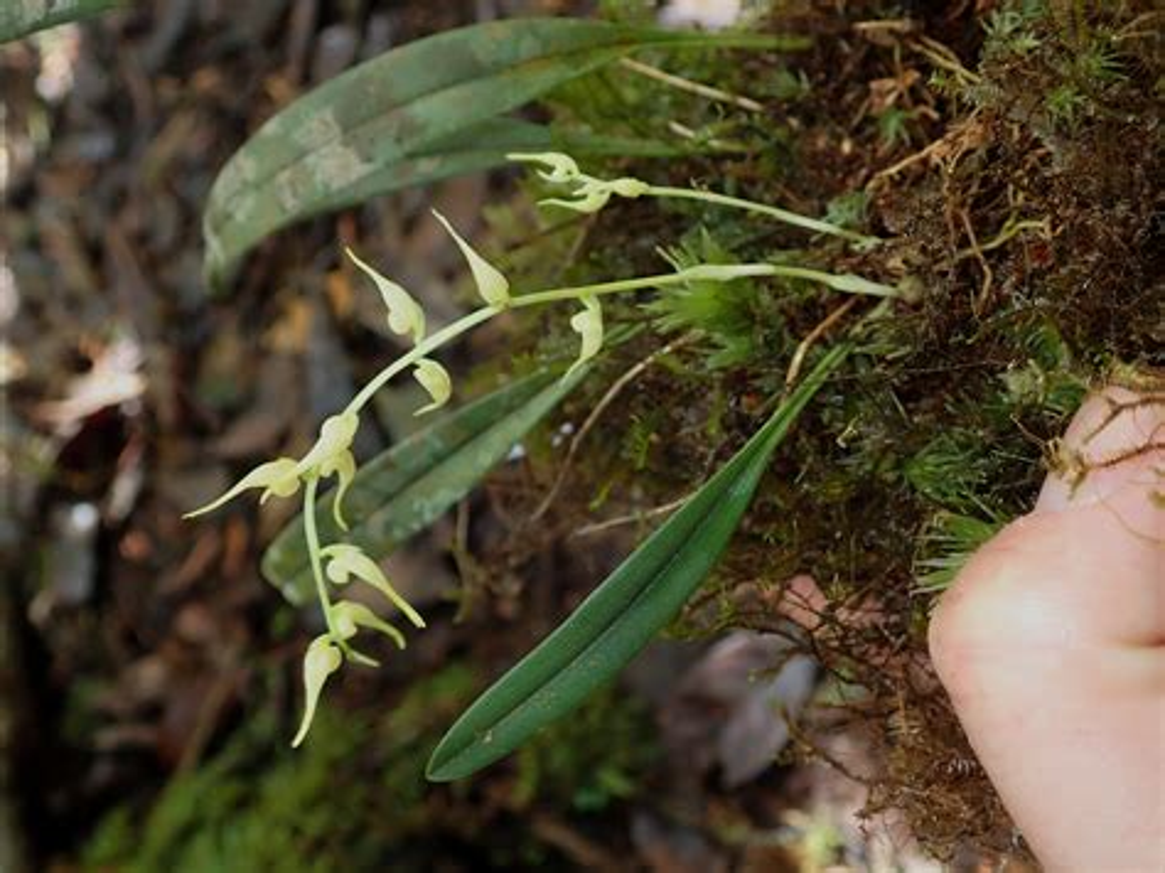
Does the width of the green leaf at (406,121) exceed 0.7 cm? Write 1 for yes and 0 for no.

1

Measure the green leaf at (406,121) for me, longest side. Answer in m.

close to 0.081 m

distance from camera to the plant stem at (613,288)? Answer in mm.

222 mm or so.

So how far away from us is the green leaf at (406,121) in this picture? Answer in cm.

About 26.5 cm from the camera.

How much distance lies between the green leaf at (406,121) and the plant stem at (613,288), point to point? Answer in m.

0.056 m

